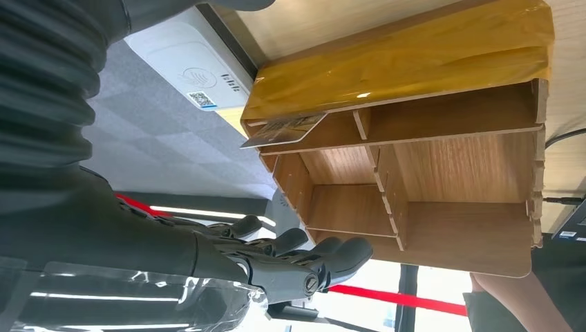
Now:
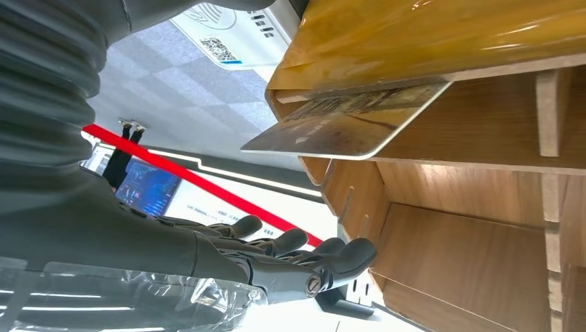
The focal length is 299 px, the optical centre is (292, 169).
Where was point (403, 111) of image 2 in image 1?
[310, 125]
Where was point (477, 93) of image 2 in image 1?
[342, 117]
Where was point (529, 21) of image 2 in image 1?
[347, 92]
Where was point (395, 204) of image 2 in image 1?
[317, 185]
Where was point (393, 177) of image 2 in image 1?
[313, 167]
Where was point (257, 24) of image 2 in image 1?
[229, 85]
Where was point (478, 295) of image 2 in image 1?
[364, 223]
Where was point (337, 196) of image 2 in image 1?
[282, 180]
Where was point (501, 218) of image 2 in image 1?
[371, 182]
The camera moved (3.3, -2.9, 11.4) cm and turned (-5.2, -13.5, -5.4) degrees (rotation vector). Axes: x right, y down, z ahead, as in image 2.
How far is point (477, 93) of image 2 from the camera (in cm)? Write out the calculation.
Same point in image 1: (342, 117)
Lens distortion: small
With the camera's turn undone = (342, 117) rotated by (5.2, 13.5, 5.4) degrees = (427, 92)
Disparity in x = 427 − 477 = -50 px
Pixels from centre = 427 − 292 = 135 px
Depth = (focal length × move right − pixels from centre × move ahead) ÷ disparity = (299 × 3.3 − 135 × 11.4) ÷ (-50) = (986.7 − 1539) ÷ (-50) = -552.3 ÷ (-50) = 11.0 cm
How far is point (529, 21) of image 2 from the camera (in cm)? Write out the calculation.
Same point in image 1: (347, 92)
Lens distortion: small
With the camera's turn undone = (347, 92) rotated by (5.2, 13.5, 5.4) degrees = (437, 64)
Disparity in x = 437 − 529 = -92 px
Pixels from centre = 437 − 292 = 145 px
Depth = (focal length × move right − pixels from centre × move ahead) ÷ disparity = (299 × 3.3 − 145 × 11.4) ÷ (-92) = (986.7 − 1653) ÷ (-92) = -666.3 ÷ (-92) = 7.2 cm
